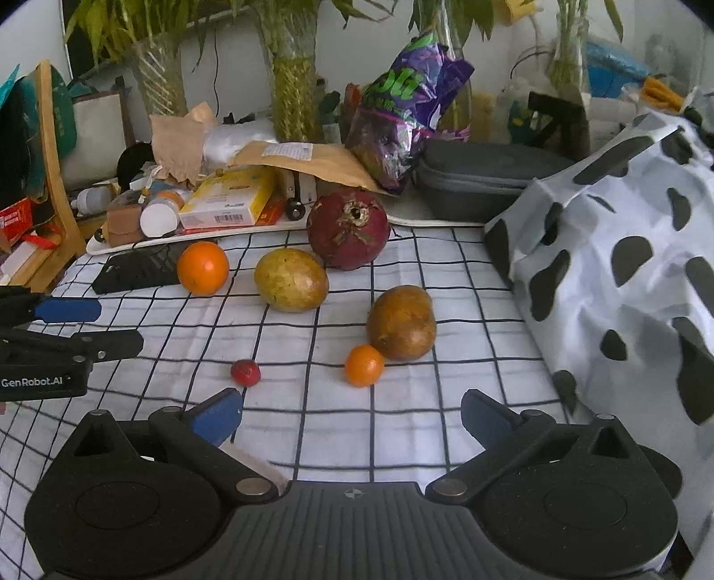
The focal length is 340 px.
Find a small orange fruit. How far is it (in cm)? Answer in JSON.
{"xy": [365, 363], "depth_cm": 22.0}
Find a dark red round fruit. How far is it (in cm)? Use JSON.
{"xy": [348, 226], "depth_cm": 27.5}
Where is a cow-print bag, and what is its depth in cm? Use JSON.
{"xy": [603, 250], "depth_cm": 21.0}
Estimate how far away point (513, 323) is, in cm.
25.6
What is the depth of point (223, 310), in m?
0.293
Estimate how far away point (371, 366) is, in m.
0.219
